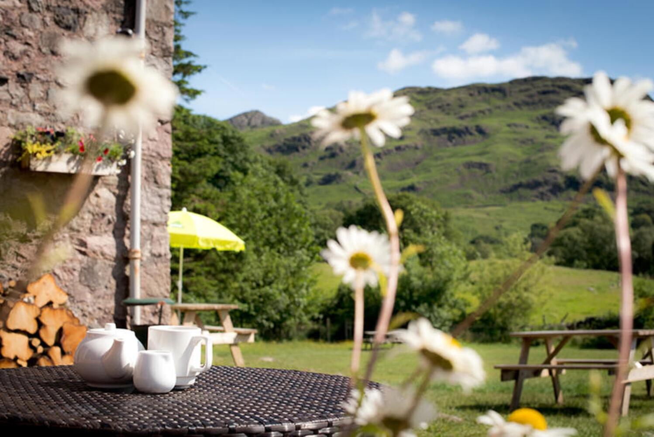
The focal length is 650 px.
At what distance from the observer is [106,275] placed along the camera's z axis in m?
4.45

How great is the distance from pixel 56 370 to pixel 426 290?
1730 centimetres

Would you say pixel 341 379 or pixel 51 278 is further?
pixel 51 278

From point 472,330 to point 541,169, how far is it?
61217mm

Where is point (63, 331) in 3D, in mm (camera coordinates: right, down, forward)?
(-1644, 700, 4066)

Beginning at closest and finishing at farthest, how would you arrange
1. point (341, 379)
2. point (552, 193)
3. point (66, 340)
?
point (341, 379) → point (66, 340) → point (552, 193)

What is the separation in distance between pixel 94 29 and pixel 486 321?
17.4m

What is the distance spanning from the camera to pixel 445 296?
62.1 feet

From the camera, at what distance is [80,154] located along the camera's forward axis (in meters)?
4.21

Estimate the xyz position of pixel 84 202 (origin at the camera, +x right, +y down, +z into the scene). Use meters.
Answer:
(-1.65, -0.11, 4.45)

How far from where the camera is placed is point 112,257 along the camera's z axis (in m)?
4.48

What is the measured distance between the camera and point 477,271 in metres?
22.4

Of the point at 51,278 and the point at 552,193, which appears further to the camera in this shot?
the point at 552,193

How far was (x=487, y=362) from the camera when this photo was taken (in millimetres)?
10891

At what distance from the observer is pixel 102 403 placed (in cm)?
144

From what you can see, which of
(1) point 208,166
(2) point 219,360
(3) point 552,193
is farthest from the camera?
(3) point 552,193

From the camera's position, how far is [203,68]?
20.4 m

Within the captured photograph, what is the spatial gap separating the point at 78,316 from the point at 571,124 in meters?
4.41

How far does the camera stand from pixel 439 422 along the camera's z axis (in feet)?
14.0

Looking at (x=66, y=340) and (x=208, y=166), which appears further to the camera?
(x=208, y=166)

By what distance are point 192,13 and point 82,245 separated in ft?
58.4

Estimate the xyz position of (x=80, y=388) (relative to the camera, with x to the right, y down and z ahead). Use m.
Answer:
(-0.62, 0.43, 1.63)

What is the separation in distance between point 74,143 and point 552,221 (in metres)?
54.8
